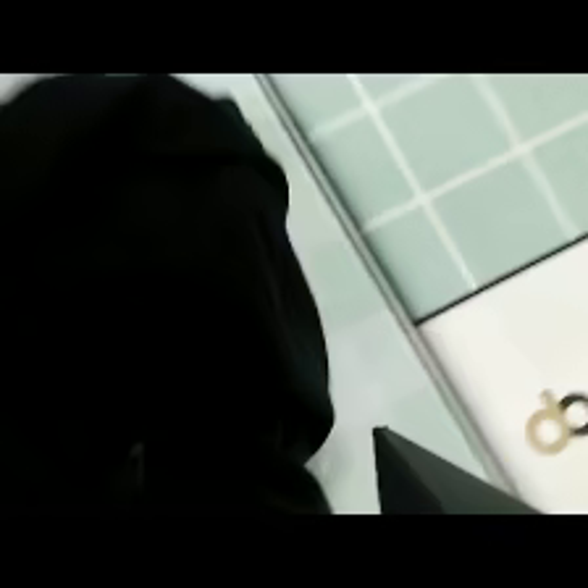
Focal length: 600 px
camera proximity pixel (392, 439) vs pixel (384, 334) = pixel (392, 439)
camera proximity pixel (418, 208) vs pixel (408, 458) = pixel (408, 458)
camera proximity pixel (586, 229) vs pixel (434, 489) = pixel (434, 489)
